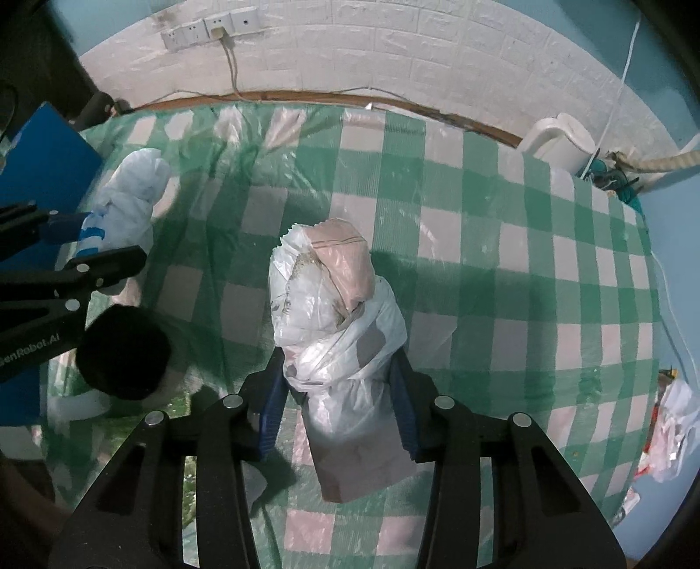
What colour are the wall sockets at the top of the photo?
White
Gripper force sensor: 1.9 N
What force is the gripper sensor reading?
The gripper force sensor reads 1.9 N.
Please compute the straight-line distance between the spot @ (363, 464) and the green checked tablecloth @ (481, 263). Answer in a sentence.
Between the spot @ (363, 464) and the green checked tablecloth @ (481, 263), the distance is 140 millimetres.
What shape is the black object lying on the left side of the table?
It is roughly round.
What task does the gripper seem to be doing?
It seems to be gripping and handling a crumpled plastic-wrapped bundle on a table.
